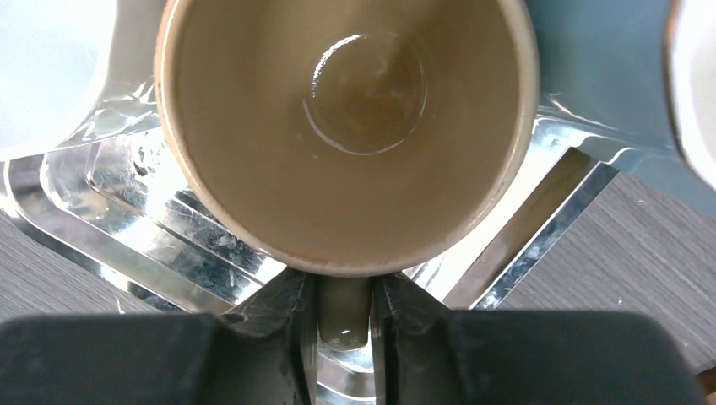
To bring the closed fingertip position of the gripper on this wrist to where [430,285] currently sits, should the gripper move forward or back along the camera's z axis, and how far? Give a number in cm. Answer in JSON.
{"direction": "forward", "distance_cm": 4.5}

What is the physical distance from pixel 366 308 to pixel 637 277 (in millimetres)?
154

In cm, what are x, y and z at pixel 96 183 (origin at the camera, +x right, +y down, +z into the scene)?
(-13.9, -1.3, 19.5)

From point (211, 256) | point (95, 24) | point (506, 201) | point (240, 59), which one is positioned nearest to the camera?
point (95, 24)

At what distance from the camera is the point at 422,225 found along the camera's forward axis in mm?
101

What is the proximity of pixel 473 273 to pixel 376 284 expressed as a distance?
0.338 ft

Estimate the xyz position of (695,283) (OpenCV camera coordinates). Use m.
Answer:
(0.170, 0.038, 0.179)

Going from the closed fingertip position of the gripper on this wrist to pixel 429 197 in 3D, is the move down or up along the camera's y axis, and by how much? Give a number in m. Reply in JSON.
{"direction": "up", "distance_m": 0.021}

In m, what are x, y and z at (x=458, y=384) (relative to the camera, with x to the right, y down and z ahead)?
(0.009, 0.015, 0.030)

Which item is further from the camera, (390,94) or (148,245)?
(148,245)

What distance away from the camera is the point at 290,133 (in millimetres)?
139

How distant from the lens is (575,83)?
0.242 feet

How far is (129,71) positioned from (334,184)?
71mm

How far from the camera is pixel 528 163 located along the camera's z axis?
0.17 m

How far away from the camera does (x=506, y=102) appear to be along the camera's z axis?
0.09 meters

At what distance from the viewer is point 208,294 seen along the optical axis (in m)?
0.21

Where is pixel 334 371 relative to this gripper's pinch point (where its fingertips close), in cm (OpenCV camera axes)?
(-0.8, 8.1, 6.9)

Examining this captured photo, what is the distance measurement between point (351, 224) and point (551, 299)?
137mm

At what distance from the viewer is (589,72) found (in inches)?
2.66

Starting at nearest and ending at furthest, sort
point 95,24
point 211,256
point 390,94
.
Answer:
1. point 95,24
2. point 390,94
3. point 211,256

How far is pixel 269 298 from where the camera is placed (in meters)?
0.09

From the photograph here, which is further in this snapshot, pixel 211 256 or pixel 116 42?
pixel 211 256

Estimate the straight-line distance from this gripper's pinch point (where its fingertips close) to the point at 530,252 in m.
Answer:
0.09

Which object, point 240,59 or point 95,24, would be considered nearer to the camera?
point 95,24

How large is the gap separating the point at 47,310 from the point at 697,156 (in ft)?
1.02

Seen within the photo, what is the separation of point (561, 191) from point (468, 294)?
0.07 meters

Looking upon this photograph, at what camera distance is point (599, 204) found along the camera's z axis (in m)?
0.17
